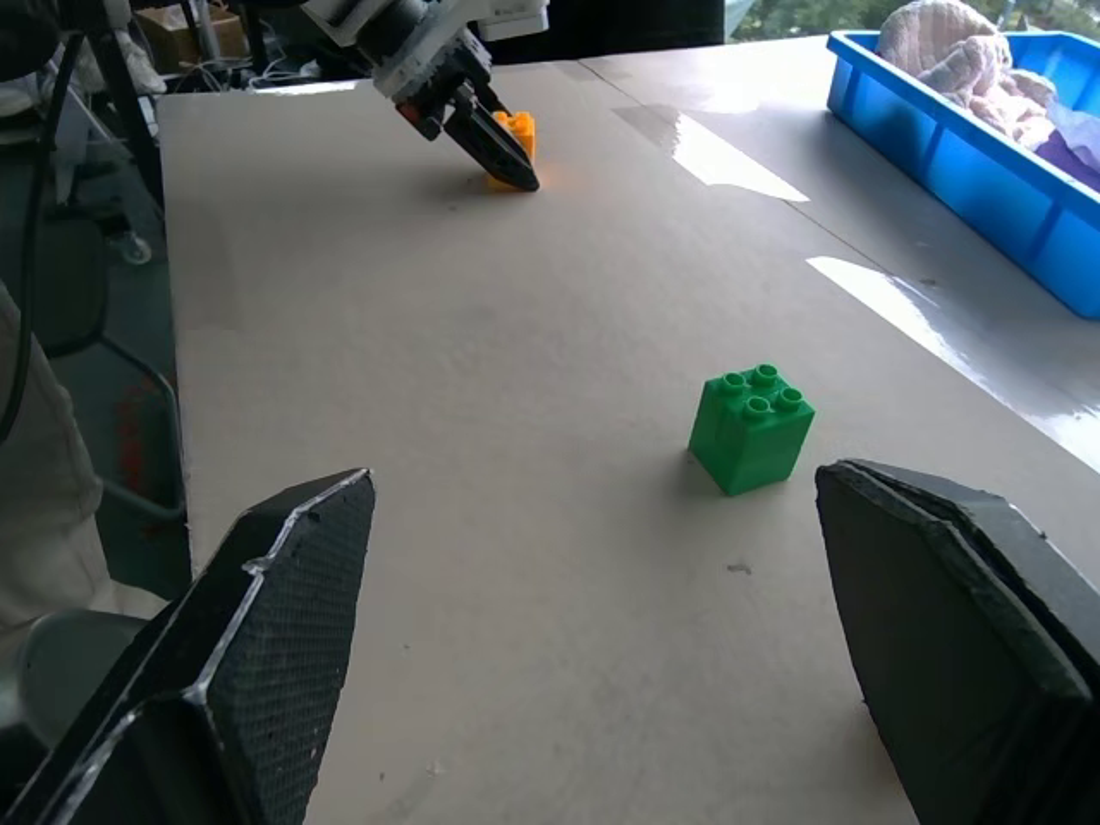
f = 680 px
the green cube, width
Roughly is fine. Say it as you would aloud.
five centimetres

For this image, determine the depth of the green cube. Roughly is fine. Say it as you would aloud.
twenty-four centimetres

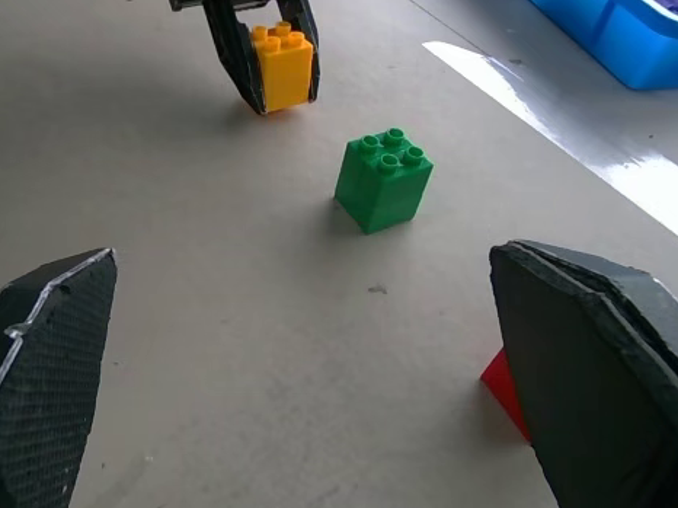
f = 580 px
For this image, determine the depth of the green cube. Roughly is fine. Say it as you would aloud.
twenty-six centimetres

